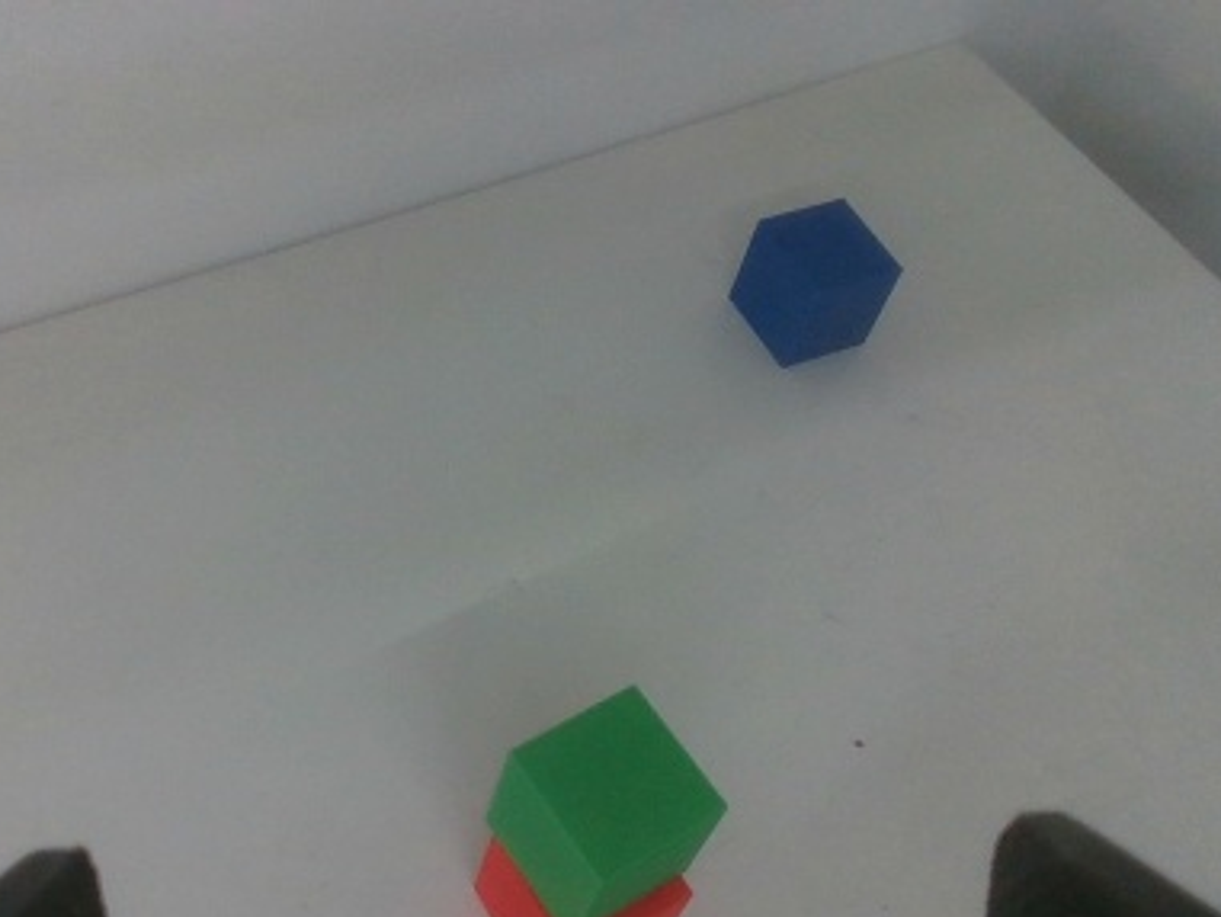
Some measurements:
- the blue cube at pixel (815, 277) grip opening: 3 inches.
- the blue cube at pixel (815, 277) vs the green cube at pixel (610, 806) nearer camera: The green cube.
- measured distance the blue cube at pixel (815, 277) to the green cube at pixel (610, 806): 14 inches.
